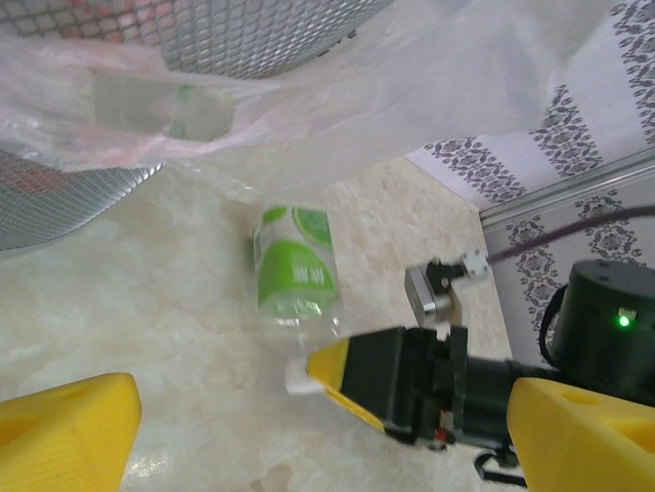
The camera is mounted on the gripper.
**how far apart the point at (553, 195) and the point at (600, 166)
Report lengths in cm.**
About 9.0 centimeters, straight-line.

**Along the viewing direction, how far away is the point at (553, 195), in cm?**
The point at (553, 195) sits about 77.9 centimeters away.

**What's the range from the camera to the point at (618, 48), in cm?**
It's 48.7 centimeters away.

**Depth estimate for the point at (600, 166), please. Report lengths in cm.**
Somewhere near 72.7 centimeters.

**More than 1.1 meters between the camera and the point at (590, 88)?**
nope

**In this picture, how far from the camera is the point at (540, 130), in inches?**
About 24.5 inches from the camera.

